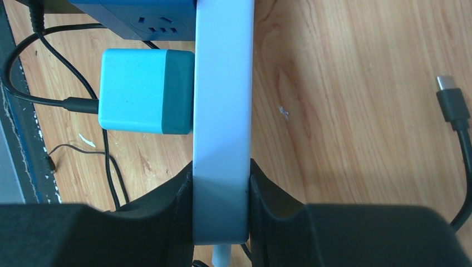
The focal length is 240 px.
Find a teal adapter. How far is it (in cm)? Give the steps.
Pixel: (146, 79)
Endpoints: (100, 88), (192, 93)
Apparent size = √((192 − 100)² + (93 − 88)²) = 92 px
True size ≈ 4.4 cm
Distance from the camera = focal length × true size ÷ apparent size = 240 × 4.4 ÷ 92 = 11.5 cm
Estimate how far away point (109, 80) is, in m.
0.11
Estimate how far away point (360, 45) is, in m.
0.13
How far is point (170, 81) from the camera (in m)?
0.11
